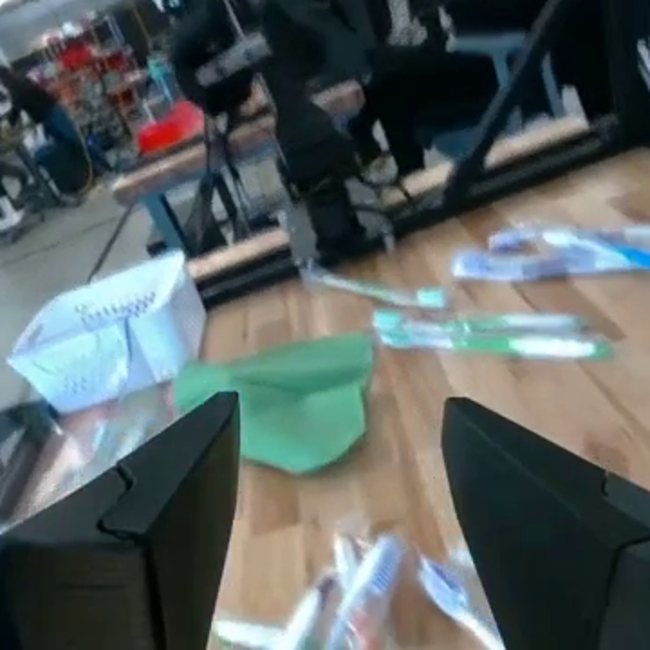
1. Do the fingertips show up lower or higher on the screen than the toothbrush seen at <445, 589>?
The fingertips are higher in the photo.
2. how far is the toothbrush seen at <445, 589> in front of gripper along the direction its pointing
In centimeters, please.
Counting only the direction the gripper points, the toothbrush seen at <445, 589> is ahead of the jaw tips by 14.3 centimeters.
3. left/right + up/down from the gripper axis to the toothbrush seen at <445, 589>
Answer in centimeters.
The in-plane displacement from the gripper axis to the toothbrush seen at <445, 589> amounts to 6.8 centimeters right and 17.6 centimeters down.
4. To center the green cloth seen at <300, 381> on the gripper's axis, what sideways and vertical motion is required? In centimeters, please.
The sideways and vertical offset from the gripper's axis to the green cloth seen at <300, 381> is 0.6 centimeters left and 16.2 centimeters down.
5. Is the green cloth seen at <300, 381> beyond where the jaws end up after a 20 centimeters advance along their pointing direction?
yes
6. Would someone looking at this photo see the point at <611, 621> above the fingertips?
No.
